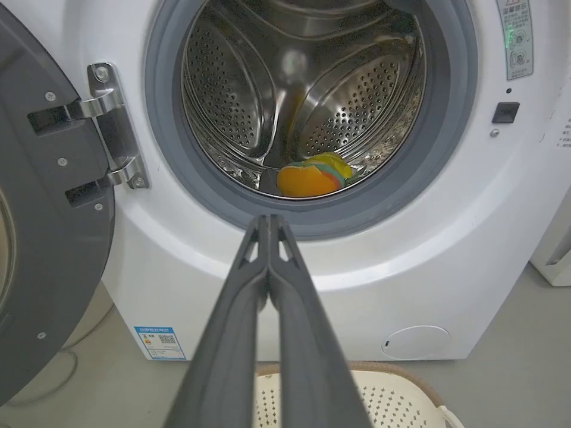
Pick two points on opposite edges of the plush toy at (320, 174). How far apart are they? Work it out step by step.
True size ≈ 16.1 cm
Edge pixels: (279, 188), (348, 165)
Size in pixels = sqrt((348 - 279)^2 + (188 - 165)^2) = 73 px
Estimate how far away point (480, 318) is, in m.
0.46
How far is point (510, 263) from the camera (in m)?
0.39
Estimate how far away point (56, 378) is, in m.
0.57
